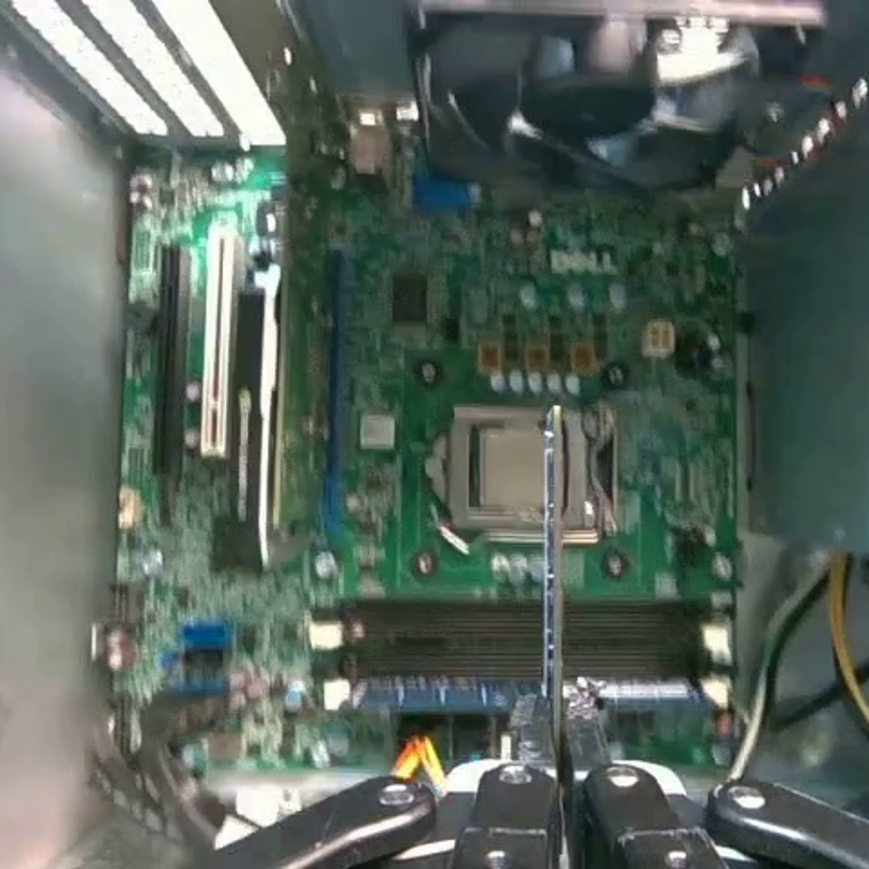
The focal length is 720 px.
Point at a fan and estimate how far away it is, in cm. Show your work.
Location: (562, 100)
Endpoints: (421, 98), (739, 107)
Apparent span = √((739 - 421)² + (107 - 98)²) = 318 px
Physical span ≈ 9.0 cm
Distance = focal length × physical span / apparent span = 720 × 9.0 / 318 = 20.4 cm
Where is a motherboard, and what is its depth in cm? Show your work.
Location: (361, 326)
Endpoints: (123, 412), (736, 440)
Apparent span = √((736 - 123)² + (440 - 412)²) = 614 px
Physical span ≈ 24.3 cm
Distance = focal length × physical span / apparent span = 720 × 24.3 / 614 = 28.5 cm
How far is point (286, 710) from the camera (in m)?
0.275
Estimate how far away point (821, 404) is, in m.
0.238
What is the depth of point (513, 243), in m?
0.290
